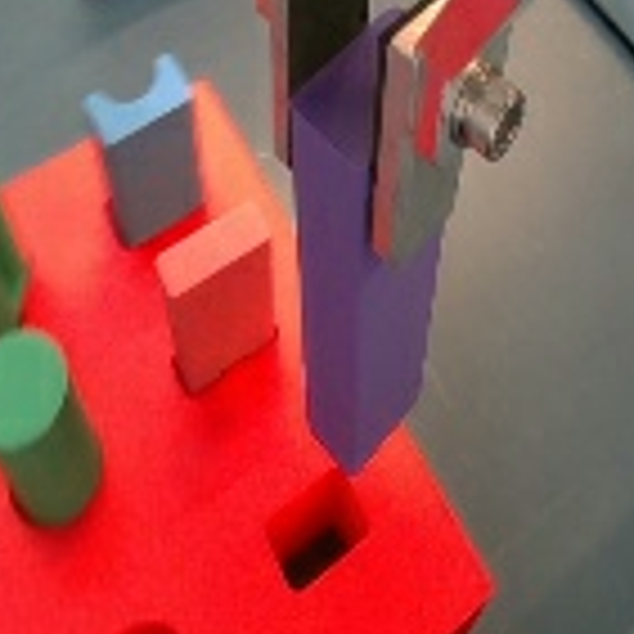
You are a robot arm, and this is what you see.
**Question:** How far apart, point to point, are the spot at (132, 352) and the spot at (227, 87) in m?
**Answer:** 0.177 meters

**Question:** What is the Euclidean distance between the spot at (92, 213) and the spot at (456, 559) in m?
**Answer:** 0.193 meters

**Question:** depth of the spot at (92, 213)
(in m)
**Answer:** 0.318 meters

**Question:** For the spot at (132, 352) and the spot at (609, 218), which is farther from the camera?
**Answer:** the spot at (609, 218)

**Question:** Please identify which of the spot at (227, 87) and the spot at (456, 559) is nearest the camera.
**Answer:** the spot at (456, 559)

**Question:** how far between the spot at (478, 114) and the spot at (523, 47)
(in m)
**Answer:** 0.367 meters

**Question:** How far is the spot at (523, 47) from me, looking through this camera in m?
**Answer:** 0.444 meters

